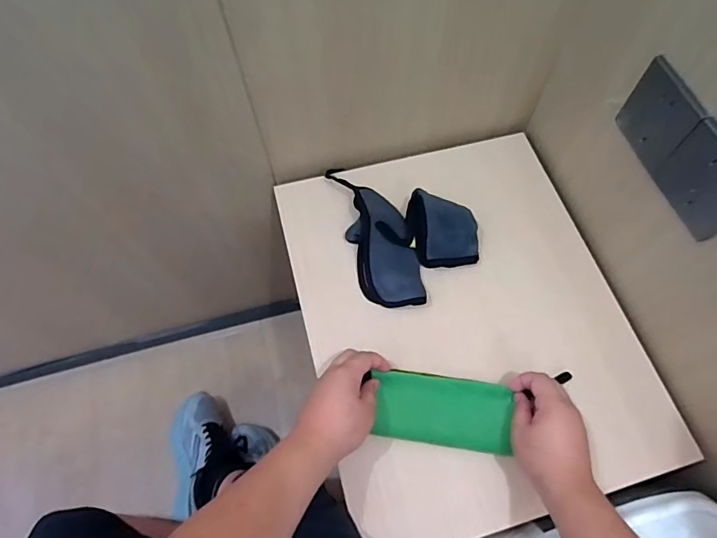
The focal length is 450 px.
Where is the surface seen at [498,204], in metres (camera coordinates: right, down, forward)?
(0.202, -0.092, 0.645)

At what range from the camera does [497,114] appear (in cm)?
66.9

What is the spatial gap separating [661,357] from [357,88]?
49.6 cm

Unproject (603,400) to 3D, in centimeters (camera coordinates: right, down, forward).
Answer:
(29.3, 15.7, 52.7)

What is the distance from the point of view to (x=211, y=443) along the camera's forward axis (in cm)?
86.7

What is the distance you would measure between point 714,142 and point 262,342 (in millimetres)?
908

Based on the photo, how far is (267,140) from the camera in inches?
23.22

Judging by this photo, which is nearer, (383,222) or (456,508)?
(456,508)

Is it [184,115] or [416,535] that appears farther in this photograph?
[184,115]

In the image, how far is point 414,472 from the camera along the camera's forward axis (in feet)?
1.629

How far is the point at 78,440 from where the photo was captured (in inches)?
39.09

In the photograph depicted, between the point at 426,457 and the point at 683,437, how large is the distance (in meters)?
0.300

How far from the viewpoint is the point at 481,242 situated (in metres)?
0.619

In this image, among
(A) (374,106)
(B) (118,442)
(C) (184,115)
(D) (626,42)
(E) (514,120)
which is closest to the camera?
(D) (626,42)

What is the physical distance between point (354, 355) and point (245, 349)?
0.626m

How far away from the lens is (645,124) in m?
0.461

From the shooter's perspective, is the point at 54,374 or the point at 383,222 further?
the point at 54,374

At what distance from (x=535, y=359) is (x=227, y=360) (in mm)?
731

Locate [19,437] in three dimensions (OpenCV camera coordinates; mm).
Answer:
(-718, 358, 1000)

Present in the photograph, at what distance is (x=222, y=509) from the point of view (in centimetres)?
33.9

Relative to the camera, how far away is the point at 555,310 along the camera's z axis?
0.576m

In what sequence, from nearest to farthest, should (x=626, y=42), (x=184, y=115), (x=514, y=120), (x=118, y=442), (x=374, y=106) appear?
(x=626, y=42) < (x=184, y=115) < (x=374, y=106) < (x=514, y=120) < (x=118, y=442)

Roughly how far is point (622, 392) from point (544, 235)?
0.729ft
